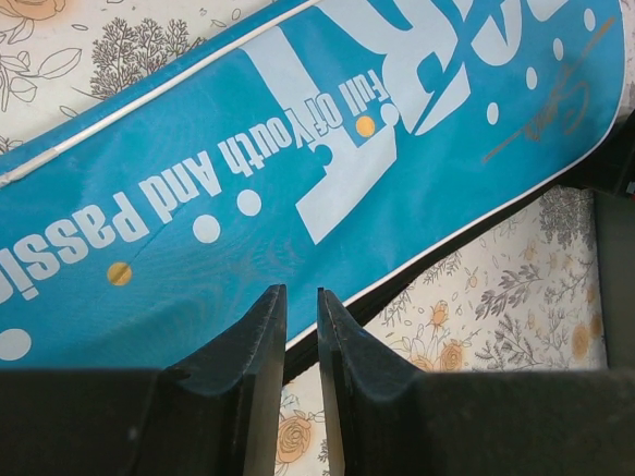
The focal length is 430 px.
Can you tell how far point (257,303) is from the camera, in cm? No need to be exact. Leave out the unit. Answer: 13
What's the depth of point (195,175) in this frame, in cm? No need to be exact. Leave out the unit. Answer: 19
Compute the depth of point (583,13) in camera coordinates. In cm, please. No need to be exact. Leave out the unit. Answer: 36
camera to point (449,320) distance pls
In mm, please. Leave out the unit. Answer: 325
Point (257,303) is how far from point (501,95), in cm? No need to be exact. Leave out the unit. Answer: 27
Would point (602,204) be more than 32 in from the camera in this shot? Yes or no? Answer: no
